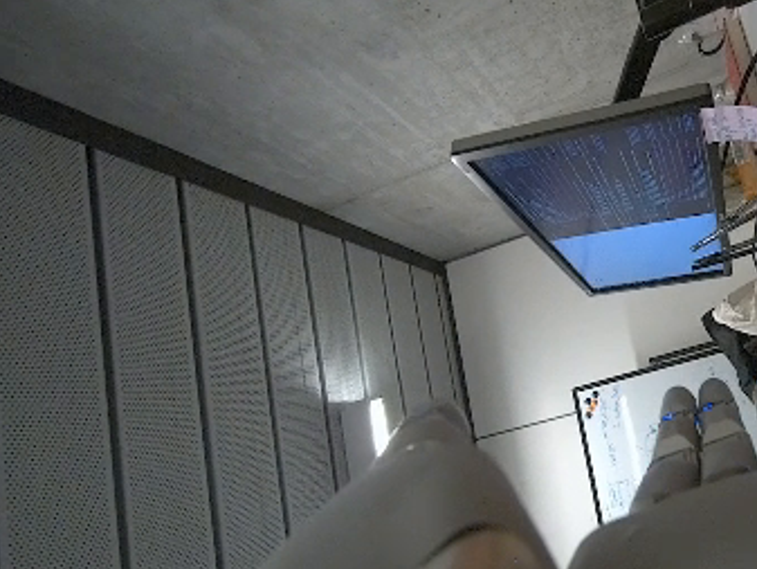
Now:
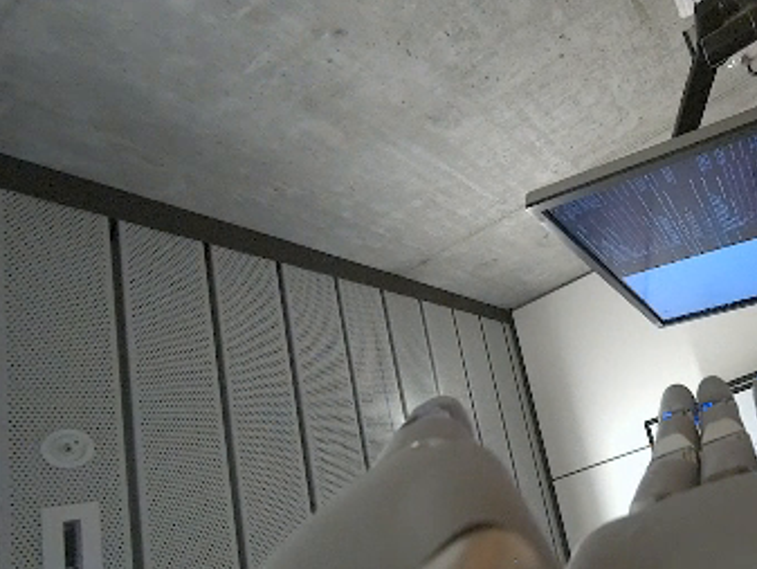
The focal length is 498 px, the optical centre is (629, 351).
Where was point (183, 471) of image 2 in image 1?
[49, 397]
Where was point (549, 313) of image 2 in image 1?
[484, 270]
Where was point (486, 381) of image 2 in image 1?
[412, 335]
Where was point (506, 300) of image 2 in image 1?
[440, 251]
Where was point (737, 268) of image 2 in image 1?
[664, 245]
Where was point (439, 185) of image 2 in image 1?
[370, 120]
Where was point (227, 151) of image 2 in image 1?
[119, 45]
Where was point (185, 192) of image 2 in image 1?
[63, 84]
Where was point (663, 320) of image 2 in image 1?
[593, 289]
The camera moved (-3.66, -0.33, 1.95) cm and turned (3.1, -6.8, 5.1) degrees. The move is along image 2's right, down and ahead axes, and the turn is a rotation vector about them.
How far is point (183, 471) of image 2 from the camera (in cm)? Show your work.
Same point in image 1: (49, 397)
Lens distortion: small, but non-square pixels can throw off triangulation
Estimated depth ≈ 112.8 cm
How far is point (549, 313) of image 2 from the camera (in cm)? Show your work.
Same point in image 1: (484, 270)
Lens distortion: small
With the camera's turn undone = (484, 270) rotated by (-3.1, 6.8, -5.1) degrees = (542, 309)
Parallax in x = 542 - 549 = -7 px, too small to triangulate
Estimated depth ≈ 261.0 cm
